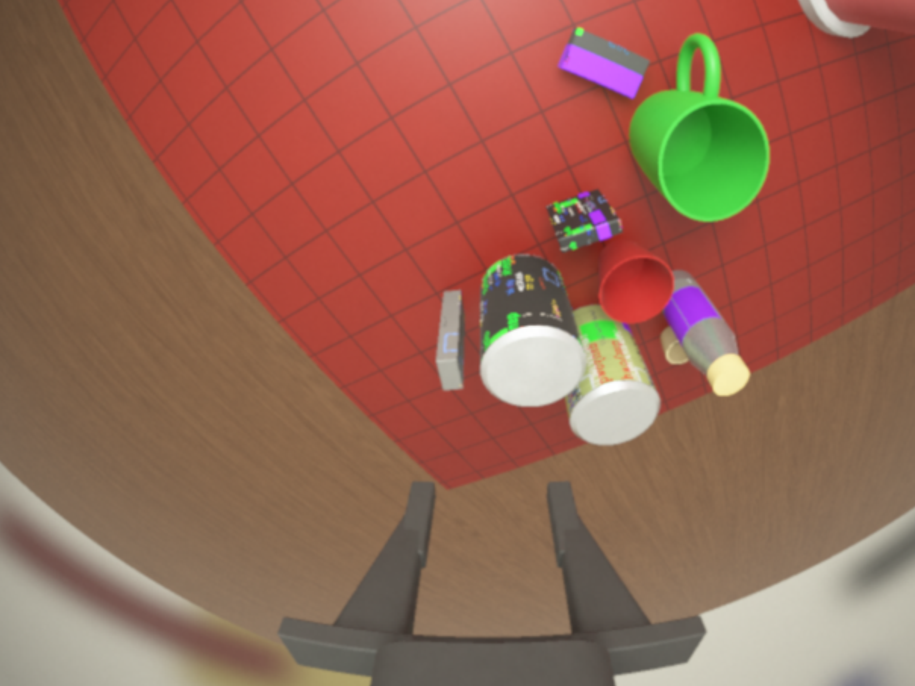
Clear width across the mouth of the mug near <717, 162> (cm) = 8
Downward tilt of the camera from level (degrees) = 51
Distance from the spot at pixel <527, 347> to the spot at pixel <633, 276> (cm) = 15
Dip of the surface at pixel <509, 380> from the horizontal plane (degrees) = 0
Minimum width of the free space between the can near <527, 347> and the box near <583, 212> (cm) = 3
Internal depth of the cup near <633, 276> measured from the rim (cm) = 5
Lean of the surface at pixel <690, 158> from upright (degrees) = 88
